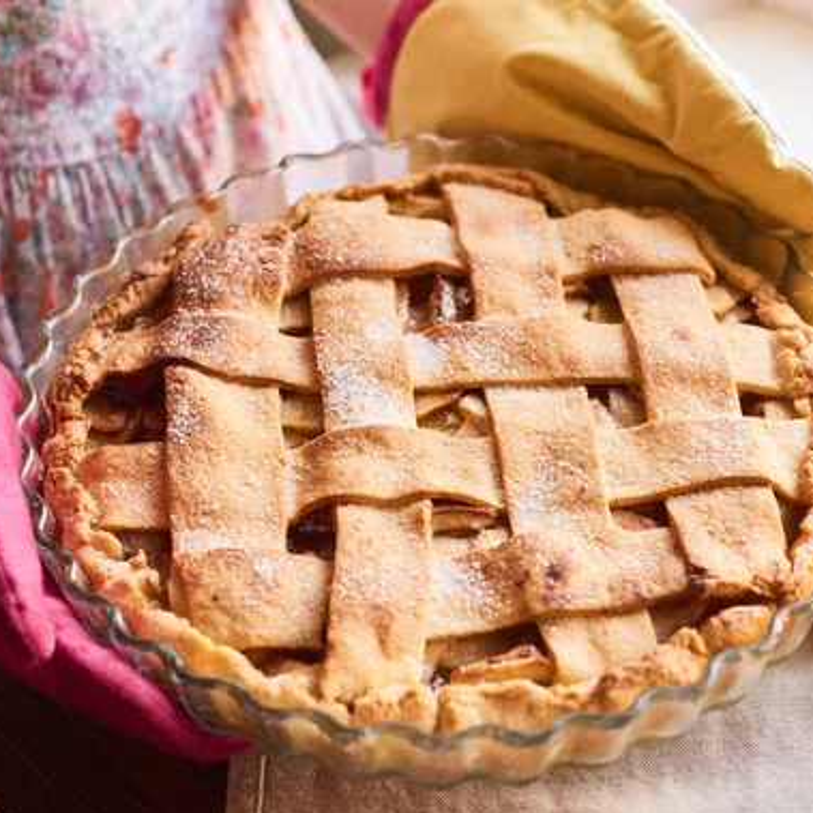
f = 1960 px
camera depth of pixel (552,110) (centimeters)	75.4
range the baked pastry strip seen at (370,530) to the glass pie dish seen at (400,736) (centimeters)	8.4
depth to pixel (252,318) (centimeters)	70.7
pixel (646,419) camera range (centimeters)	67.8
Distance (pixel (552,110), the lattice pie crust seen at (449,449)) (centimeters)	16.3
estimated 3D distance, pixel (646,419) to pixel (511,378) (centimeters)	4.9
